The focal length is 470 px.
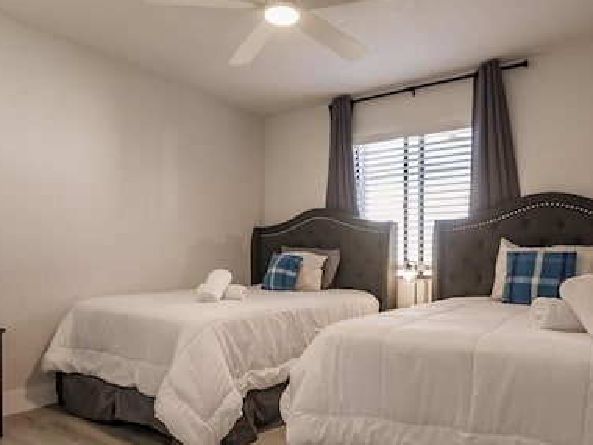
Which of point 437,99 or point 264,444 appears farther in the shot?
point 437,99

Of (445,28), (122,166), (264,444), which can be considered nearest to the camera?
(264,444)

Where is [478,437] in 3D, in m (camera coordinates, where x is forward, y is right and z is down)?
(1.48, 0.60, 0.71)

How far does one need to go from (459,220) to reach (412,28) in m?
1.40

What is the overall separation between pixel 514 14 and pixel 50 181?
3.19 meters

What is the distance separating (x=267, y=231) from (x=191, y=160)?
1.01 meters

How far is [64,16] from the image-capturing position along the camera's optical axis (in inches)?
125

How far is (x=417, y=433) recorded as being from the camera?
161cm

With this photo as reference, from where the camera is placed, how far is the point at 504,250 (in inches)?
126

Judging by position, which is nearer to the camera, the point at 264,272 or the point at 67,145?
the point at 67,145

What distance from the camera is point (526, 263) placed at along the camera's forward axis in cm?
291

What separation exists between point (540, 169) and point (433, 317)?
1917 mm

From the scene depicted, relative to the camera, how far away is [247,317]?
2686 millimetres

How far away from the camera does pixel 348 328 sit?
6.23ft

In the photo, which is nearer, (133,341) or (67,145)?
(133,341)

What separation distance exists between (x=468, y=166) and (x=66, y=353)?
3.26 m

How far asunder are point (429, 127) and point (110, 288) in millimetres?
2872

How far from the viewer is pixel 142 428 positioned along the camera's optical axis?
2784 mm

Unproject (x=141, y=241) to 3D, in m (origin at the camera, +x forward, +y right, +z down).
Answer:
(3.90, -1.25, 0.17)

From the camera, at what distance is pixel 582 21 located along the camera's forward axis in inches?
119

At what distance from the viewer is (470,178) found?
3724mm

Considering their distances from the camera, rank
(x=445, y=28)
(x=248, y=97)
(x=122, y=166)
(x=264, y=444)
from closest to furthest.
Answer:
1. (x=264, y=444)
2. (x=445, y=28)
3. (x=122, y=166)
4. (x=248, y=97)

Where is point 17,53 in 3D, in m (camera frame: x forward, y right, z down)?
(3.26, -1.80, -1.07)
